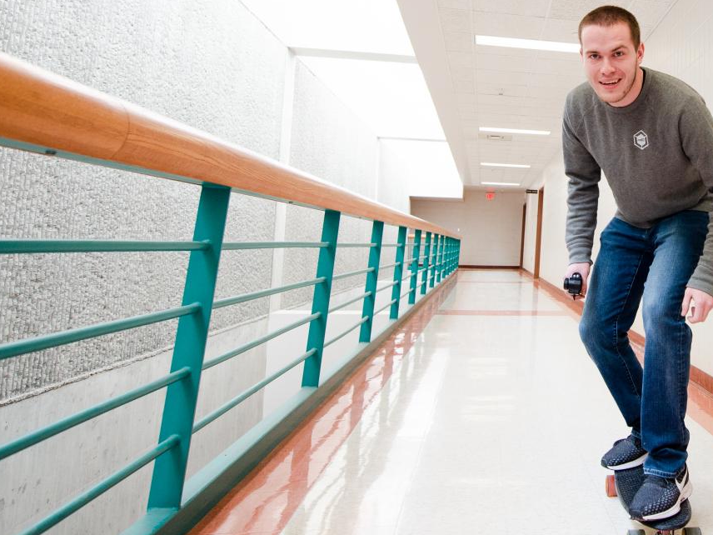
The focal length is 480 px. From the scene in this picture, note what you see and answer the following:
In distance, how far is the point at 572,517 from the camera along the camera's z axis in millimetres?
1174

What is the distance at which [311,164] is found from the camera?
18.1ft

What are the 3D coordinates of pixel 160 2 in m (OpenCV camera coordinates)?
(-1.05, -1.48, 2.77)

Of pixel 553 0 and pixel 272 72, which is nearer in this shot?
pixel 553 0

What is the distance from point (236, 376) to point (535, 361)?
8.06 ft

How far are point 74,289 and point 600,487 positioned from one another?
221cm

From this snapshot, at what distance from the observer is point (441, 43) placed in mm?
4138

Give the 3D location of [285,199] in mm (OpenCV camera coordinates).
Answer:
(-197, -212, 1493)

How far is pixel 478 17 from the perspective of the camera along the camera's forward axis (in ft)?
11.8

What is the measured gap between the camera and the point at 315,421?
5.99 feet

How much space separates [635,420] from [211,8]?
11.3 ft

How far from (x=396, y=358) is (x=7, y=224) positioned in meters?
1.77

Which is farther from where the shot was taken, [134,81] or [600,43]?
[134,81]

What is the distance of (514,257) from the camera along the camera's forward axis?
653 inches

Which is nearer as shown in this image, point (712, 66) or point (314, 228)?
point (712, 66)

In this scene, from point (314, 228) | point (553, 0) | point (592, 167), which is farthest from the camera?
point (314, 228)

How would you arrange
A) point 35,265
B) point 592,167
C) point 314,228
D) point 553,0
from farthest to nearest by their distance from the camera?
point 314,228, point 553,0, point 35,265, point 592,167

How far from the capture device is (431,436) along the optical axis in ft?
5.54

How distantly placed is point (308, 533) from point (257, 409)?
3.35 m

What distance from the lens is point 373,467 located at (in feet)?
4.84

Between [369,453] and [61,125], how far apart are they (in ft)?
4.04

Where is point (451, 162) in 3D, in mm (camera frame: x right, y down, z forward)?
(2435, -2658, 11573)

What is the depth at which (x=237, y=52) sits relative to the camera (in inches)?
149
